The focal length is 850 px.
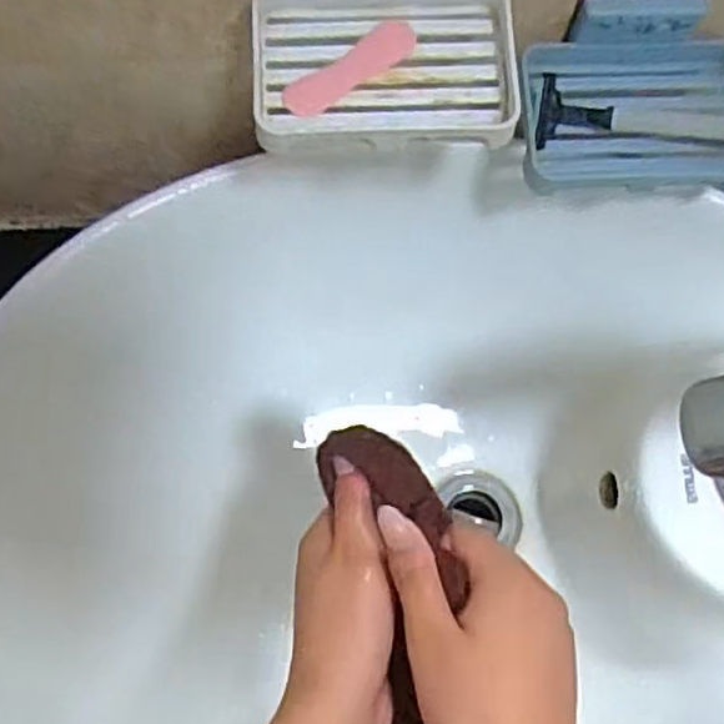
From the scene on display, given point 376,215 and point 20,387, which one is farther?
point 376,215

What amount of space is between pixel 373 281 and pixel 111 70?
0.205 m

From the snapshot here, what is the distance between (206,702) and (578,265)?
0.370m

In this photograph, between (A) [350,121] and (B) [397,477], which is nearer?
(B) [397,477]

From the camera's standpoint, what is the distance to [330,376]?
59.3 cm

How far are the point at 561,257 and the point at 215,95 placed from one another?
0.793ft

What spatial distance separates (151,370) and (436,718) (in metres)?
0.300

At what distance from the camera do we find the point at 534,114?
1.514 feet

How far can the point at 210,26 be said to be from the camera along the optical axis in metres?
0.459

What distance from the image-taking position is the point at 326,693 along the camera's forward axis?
321 millimetres

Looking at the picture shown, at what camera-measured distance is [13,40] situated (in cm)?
46.9

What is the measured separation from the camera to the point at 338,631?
1.100 ft

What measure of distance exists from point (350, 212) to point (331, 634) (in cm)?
29.3

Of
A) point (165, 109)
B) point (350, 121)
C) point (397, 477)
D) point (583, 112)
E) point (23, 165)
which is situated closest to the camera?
point (397, 477)

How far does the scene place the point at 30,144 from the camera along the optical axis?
562 mm

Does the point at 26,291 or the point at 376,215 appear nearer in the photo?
the point at 26,291

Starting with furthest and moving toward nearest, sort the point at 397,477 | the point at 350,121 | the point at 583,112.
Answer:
the point at 583,112 → the point at 350,121 → the point at 397,477

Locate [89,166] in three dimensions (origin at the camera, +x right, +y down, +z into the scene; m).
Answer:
(-0.185, -0.132, 0.583)

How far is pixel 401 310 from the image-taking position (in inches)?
23.08

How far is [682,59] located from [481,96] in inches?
5.47

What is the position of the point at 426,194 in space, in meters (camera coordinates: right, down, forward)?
(0.041, -0.106, 0.543)

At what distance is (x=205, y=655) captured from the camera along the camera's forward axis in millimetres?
536

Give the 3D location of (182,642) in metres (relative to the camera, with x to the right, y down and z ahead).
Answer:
(-0.114, 0.178, 0.531)
